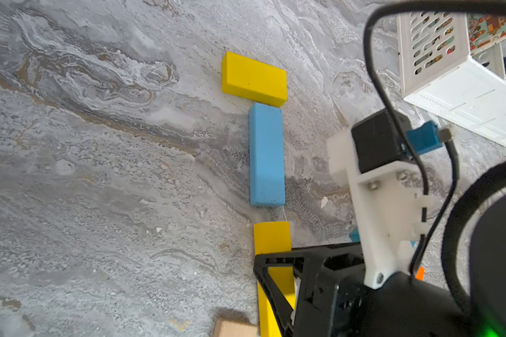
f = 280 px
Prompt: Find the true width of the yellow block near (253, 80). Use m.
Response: 0.033

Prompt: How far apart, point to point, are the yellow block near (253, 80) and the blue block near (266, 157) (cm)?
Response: 6.7

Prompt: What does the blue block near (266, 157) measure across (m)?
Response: 0.031

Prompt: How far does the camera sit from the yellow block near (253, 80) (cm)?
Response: 25.1

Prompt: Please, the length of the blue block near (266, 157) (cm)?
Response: 8.7

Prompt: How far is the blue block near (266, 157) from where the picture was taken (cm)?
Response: 24.6

